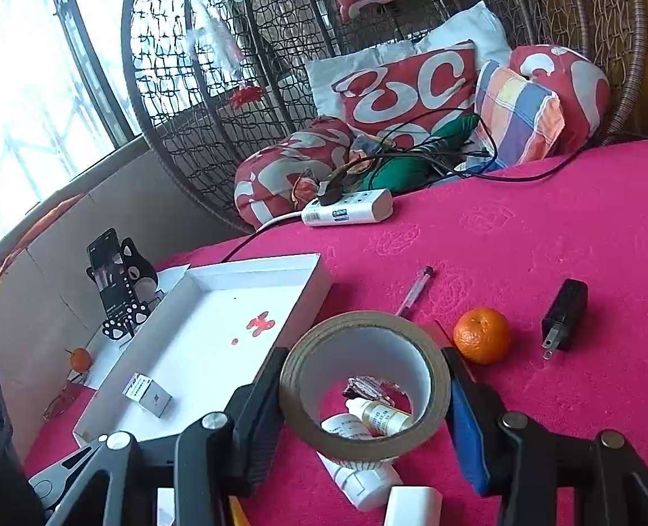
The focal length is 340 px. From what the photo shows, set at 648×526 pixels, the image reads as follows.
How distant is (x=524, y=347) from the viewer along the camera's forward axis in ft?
0.673

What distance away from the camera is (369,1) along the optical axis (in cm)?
74.5

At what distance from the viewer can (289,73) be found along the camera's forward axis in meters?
0.908

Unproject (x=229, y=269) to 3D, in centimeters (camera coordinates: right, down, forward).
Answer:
(-12.6, 0.9, 44.7)

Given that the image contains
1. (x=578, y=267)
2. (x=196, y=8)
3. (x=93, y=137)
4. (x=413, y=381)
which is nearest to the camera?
(x=413, y=381)

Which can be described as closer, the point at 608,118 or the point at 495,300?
the point at 495,300

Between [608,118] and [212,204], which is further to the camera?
[212,204]

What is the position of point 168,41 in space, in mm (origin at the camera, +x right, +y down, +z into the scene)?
(-388, -521, 635)

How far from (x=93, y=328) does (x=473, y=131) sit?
86.3 centimetres

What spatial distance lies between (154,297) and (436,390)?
560mm

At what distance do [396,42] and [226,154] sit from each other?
1.914 feet

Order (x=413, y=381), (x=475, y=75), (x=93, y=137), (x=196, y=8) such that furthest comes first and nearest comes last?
1. (x=93, y=137)
2. (x=475, y=75)
3. (x=196, y=8)
4. (x=413, y=381)

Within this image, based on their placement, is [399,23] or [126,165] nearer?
[126,165]

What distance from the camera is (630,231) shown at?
8.52 inches

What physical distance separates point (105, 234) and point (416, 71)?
77.2cm

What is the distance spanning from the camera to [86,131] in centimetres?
77.6

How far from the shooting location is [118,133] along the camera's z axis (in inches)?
31.06

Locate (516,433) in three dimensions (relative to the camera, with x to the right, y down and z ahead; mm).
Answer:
(44, 41, 64)

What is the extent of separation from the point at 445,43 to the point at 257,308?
2.667 ft

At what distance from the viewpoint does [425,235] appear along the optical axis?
14.45 inches

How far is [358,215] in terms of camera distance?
1.425 feet

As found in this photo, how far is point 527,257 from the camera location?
0.874 ft

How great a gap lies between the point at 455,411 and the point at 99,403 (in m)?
0.435
